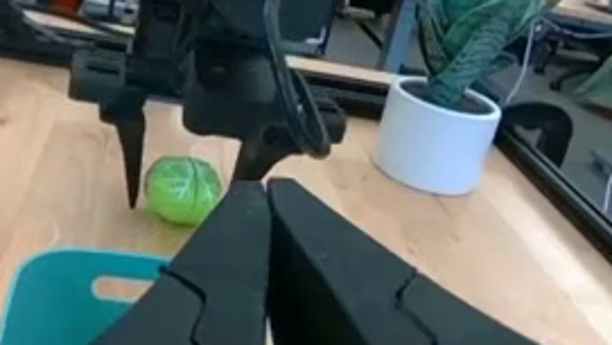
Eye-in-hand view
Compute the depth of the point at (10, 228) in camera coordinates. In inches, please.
About 16.0 inches from the camera.
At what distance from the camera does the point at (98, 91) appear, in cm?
43.4 centimeters or so.
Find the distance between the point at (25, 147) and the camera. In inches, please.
The point at (25, 147) sits about 19.6 inches away.
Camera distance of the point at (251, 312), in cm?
It's about 6.7 centimeters away.
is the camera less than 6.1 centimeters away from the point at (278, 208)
no
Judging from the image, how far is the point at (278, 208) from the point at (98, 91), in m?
The distance is about 0.366 meters.
